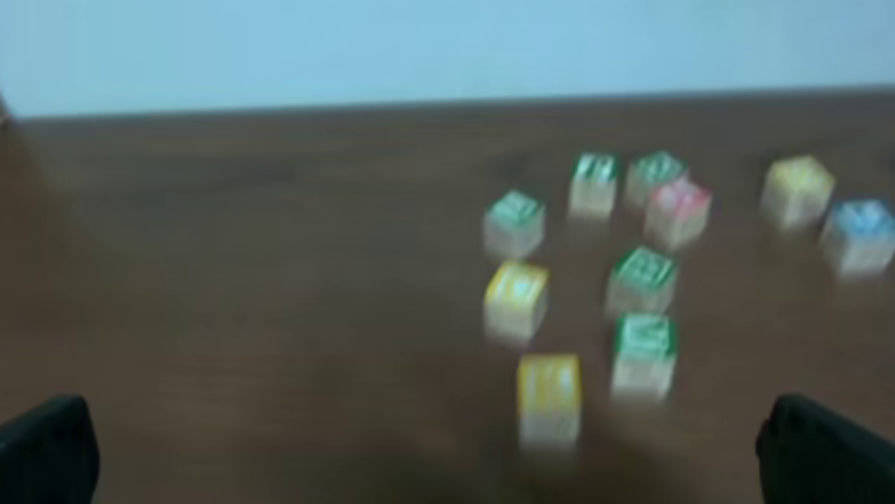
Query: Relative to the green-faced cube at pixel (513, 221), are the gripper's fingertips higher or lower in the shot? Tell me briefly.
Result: In the shot, the gripper's fingertips appear lower than the green-faced cube at pixel (513, 221).
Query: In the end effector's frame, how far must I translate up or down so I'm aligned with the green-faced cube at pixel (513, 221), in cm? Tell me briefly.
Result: You'd move 14.6 centimeters down.
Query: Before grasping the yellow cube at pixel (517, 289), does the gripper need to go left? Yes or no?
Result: No.
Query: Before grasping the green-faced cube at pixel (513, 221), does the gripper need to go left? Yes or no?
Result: No.
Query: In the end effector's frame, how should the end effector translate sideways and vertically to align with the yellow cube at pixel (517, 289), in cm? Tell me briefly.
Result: You'd move 5.6 centimeters right and 16.0 centimeters down.
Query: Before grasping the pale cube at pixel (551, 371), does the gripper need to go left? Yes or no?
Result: No.
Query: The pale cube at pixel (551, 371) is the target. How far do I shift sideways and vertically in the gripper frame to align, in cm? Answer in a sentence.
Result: It's 6.7 centimeters right and 17.1 centimeters down in the gripper's frame.
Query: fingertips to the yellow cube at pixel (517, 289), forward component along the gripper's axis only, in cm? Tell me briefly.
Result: 27.2 centimeters in the pointing direction.
